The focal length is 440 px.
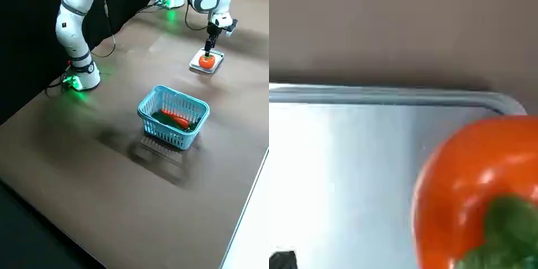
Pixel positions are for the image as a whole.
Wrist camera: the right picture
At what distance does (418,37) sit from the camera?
0.786 ft

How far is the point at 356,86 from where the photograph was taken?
247 mm

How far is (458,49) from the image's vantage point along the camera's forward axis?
0.24m

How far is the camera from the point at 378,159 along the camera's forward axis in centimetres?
22.3

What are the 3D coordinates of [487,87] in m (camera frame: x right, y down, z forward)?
(0.047, -0.027, 0.242)

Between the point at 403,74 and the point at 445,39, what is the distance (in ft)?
0.10

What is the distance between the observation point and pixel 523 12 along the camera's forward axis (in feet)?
0.76

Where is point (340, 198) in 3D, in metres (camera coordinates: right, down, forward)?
(-0.031, 0.032, 0.228)

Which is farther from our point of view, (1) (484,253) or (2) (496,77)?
(2) (496,77)

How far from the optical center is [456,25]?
0.777ft

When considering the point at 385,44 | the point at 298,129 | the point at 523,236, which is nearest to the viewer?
the point at 523,236

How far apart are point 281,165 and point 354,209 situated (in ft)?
0.14

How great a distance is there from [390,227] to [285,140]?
68 mm

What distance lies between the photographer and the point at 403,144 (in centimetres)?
22.1

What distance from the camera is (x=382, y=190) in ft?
0.74

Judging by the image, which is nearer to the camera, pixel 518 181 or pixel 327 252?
pixel 518 181

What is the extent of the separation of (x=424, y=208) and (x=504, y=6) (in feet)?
0.42
